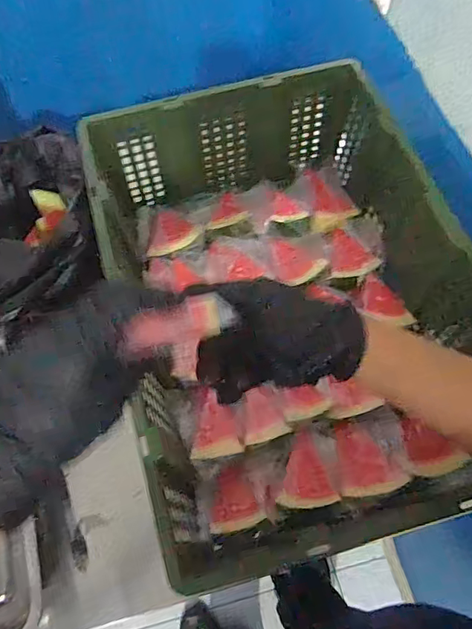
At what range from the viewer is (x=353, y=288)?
2.072 ft

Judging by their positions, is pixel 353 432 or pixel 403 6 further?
pixel 403 6

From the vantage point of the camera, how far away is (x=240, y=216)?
69.3 centimetres

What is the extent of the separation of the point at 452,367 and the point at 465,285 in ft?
0.722

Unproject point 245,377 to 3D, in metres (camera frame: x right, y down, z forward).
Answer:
(0.007, 0.046, 0.345)

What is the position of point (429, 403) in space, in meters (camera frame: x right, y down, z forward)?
(0.138, 0.064, 0.344)

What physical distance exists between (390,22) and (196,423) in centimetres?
64.4

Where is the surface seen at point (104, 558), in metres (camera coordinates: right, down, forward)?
(-0.147, 0.274, 0.522)

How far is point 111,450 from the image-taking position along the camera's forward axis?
0.561m

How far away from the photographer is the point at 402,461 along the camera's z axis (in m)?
0.519

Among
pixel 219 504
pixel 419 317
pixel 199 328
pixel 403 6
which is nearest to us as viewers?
pixel 199 328

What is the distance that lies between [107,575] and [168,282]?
358 mm

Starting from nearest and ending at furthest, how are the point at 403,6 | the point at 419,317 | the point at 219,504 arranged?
1. the point at 219,504
2. the point at 419,317
3. the point at 403,6

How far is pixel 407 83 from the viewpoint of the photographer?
0.715m

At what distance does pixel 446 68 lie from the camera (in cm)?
63.6

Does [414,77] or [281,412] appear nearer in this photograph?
[281,412]

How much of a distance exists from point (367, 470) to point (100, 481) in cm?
30.5

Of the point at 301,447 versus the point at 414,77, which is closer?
the point at 301,447

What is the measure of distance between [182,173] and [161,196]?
0.047 meters

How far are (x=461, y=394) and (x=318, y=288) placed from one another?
29.9cm

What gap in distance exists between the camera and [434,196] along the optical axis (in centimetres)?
53.5

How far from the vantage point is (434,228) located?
54.3 centimetres

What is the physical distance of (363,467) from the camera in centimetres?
52.0
